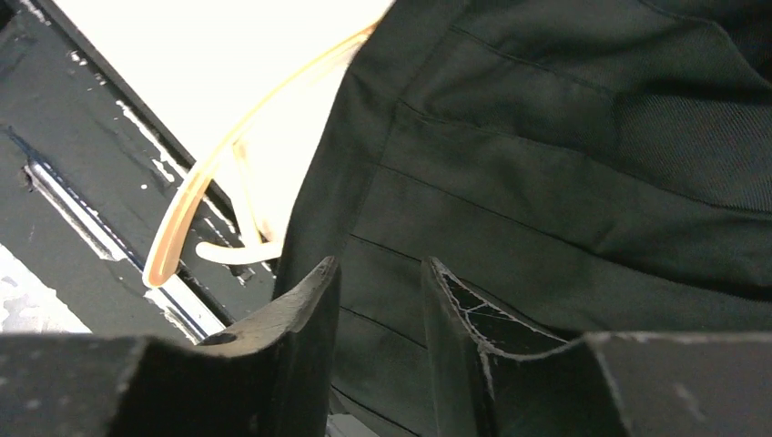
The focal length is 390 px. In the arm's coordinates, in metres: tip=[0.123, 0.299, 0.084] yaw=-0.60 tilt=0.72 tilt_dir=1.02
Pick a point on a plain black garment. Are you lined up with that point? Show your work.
Plain black garment: at (543, 154)
Spot straight below the gripper: (385, 232)
Gap right in the picture ≈ 0.072 m
Gap up in the picture ≈ 0.041 m
Picture right, in the arm's axes = (cos(yaw), sin(yaw)) = (cos(-0.60), sin(-0.60)) = (0.825, -0.565)
Picture up, in the arm's axes = (-sin(yaw), cos(yaw)) = (0.565, 0.825)
Move = gap right × picture right + gap up × picture up = 0.072 × (0.825, -0.565) + 0.041 × (0.565, 0.825) = (0.083, -0.007) m
New position = tip + move = (0.123, 0.299) + (0.083, -0.007) = (0.206, 0.292) m
Length of the move = √(0.083² + (-0.007)²) = 0.083 m
Lined up (within 0.02 m)? 0.083 ≥ 0.02, so no
